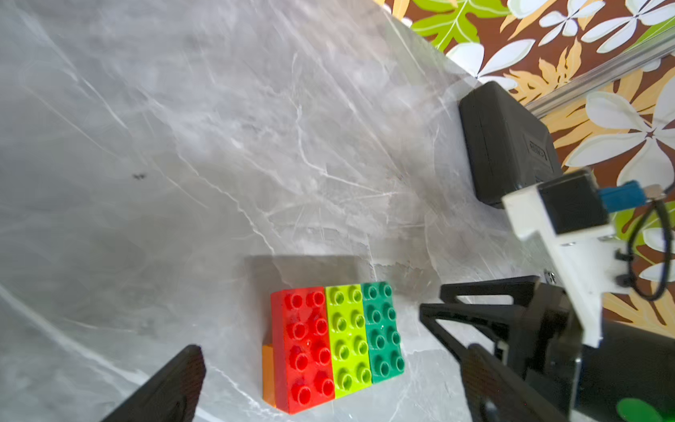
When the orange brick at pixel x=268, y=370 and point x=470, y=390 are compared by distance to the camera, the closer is point x=470, y=390.
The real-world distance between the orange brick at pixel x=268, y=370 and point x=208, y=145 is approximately 0.156 m.
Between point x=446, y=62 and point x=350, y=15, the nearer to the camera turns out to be point x=350, y=15.
